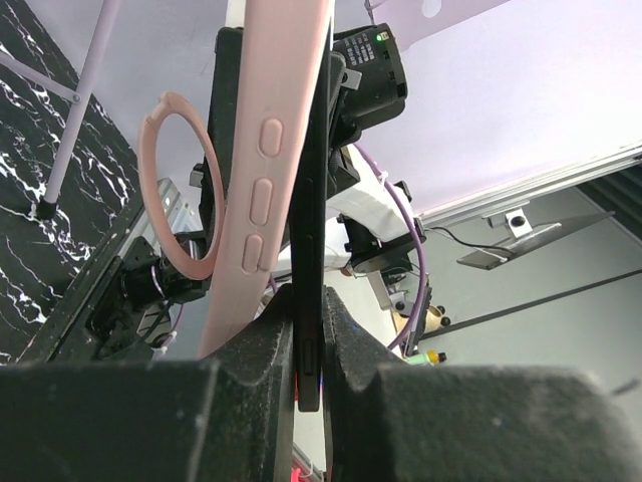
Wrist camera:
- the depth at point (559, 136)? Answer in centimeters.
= 76.2
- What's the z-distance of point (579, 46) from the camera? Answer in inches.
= 26.0
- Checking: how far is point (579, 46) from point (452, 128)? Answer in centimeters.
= 23.6
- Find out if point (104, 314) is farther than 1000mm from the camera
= Nope
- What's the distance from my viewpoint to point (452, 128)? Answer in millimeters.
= 742
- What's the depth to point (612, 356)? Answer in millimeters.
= 2484
